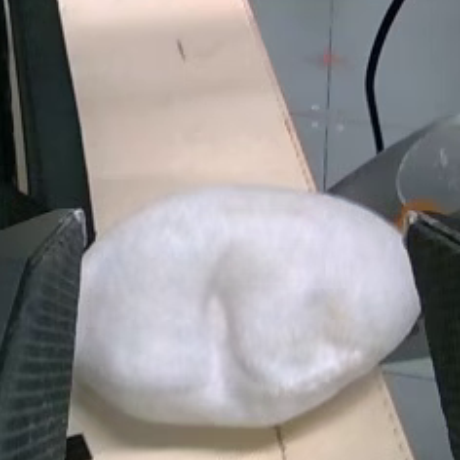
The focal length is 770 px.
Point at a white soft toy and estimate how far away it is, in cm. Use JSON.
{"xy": [238, 301], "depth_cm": 19.4}
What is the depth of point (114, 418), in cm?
18.3
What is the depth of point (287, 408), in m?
0.180
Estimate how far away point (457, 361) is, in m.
0.086
